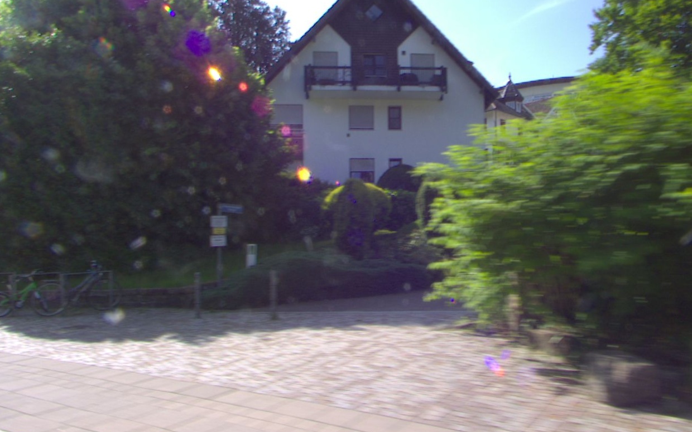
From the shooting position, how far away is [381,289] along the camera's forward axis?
12.9 metres

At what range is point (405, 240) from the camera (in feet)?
51.6

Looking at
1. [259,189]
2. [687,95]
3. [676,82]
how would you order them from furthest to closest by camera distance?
[259,189], [687,95], [676,82]

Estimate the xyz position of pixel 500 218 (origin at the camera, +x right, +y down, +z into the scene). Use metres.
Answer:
(1.54, 0.03, 5.37)

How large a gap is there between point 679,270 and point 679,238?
0.36 meters

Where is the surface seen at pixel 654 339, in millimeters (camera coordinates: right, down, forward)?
(3326, 1288, 5633)

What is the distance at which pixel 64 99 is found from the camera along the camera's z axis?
14.4m

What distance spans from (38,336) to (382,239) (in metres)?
11.2

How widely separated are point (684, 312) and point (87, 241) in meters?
14.4

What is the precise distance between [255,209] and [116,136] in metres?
5.39

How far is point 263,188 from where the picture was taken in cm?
2228

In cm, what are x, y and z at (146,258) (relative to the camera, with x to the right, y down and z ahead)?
(-549, 115, 1560)

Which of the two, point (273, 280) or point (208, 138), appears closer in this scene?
point (273, 280)

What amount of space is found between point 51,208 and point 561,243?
13412 mm

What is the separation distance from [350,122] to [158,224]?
51.5 feet

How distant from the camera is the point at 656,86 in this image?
5131 mm

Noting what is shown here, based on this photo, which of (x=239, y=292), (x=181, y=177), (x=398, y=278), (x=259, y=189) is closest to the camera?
(x=239, y=292)

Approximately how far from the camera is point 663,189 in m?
4.88

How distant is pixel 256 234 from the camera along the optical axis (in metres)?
21.8

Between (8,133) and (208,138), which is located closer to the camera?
(8,133)

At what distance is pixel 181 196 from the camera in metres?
16.2

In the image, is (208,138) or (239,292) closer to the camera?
(239,292)

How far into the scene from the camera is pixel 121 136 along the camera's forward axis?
1611 cm
